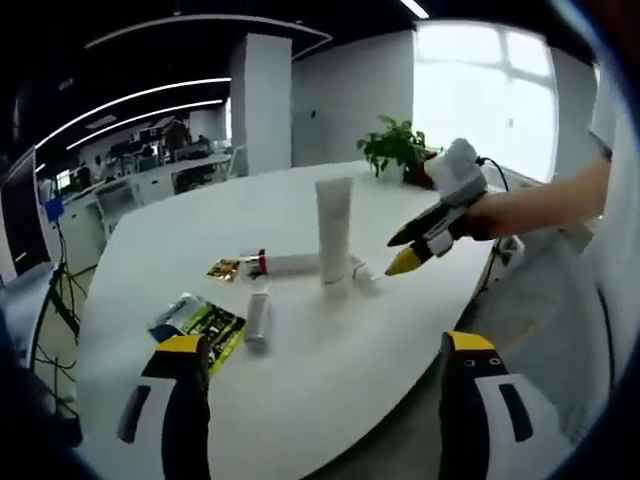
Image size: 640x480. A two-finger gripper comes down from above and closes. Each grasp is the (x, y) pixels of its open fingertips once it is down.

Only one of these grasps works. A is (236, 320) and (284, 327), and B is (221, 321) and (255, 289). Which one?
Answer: A

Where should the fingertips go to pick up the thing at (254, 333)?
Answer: [[244, 319], [277, 319]]

